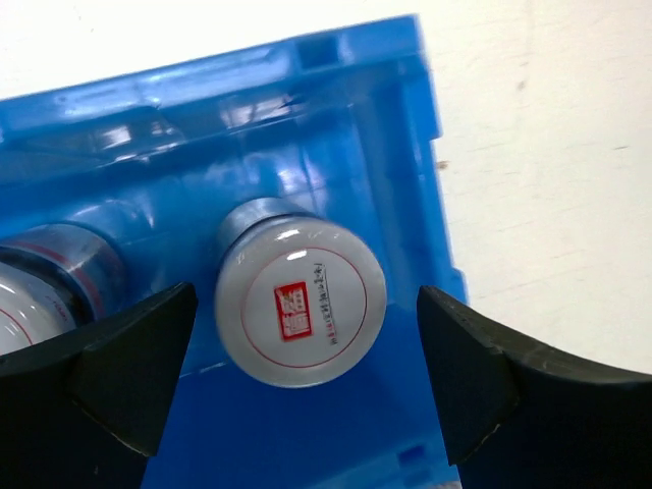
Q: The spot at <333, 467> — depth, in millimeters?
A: About 150 millimeters.
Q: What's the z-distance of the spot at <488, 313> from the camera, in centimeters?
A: 27.9 centimeters from the camera.
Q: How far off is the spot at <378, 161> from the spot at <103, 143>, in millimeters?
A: About 135 millimeters, straight-line.
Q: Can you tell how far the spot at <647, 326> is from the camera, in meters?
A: Depth: 0.322 meters.
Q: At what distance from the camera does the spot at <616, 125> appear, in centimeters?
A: Roughly 27.6 centimeters from the viewpoint.
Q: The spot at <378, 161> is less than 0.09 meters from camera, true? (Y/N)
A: N
